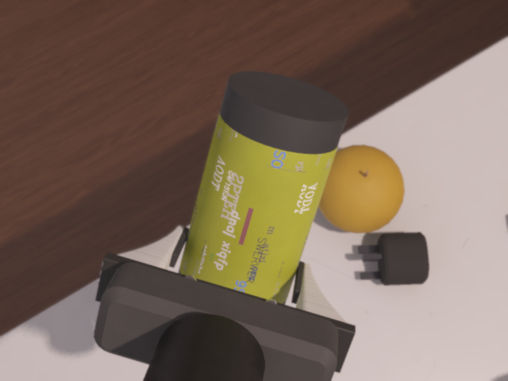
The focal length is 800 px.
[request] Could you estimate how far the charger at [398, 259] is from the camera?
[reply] The camera is 624mm from the charger at [398, 259].
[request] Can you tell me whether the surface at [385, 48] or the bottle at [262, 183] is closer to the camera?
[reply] The bottle at [262, 183] is closest.
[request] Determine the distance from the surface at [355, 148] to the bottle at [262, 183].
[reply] The distance is about 308mm.
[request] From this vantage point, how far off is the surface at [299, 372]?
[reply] Looks like 300mm.
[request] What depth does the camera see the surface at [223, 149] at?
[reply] 342mm from the camera.
